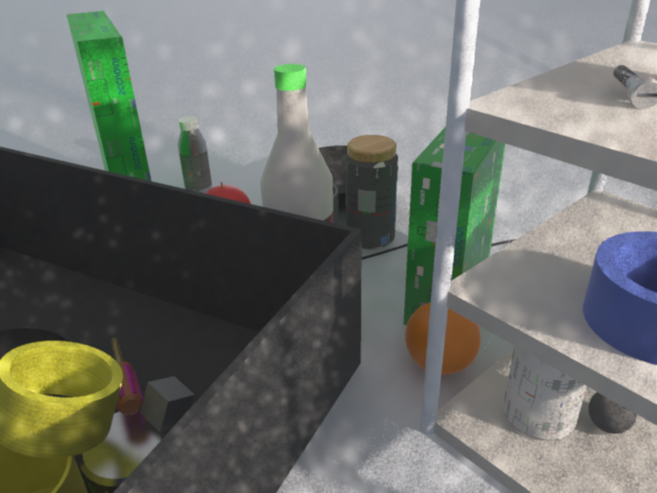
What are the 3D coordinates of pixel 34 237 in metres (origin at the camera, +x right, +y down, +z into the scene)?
(-0.407, -0.012, 0.815)

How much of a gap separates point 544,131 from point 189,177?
71.5 centimetres

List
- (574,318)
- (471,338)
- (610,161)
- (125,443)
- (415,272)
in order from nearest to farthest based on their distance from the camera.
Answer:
(610,161) < (574,318) < (125,443) < (471,338) < (415,272)

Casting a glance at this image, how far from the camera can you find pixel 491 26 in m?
2.042

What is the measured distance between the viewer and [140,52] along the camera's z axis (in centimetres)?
186.1

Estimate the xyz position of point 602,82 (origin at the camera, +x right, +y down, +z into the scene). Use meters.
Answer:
(0.201, -0.120, 0.434)

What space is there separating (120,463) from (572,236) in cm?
44.6

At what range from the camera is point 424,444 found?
553mm

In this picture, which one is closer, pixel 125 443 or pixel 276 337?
pixel 276 337

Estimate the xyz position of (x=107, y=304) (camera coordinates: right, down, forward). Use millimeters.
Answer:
(-278, 73, 745)

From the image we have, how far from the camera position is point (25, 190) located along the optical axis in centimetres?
76.8

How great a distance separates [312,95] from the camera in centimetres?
144.6

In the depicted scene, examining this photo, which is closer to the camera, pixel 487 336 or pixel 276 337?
pixel 276 337

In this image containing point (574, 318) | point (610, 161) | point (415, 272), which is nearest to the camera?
point (610, 161)

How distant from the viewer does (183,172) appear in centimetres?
97.7

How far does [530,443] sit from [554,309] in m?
0.152

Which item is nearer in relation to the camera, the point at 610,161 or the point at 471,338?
the point at 610,161

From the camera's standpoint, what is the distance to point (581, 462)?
1.685ft

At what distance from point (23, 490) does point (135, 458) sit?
0.103 metres

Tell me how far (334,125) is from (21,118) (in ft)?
2.378

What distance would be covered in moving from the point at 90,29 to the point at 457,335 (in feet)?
1.966

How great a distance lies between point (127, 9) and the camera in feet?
8.186

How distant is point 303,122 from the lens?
57.4 cm
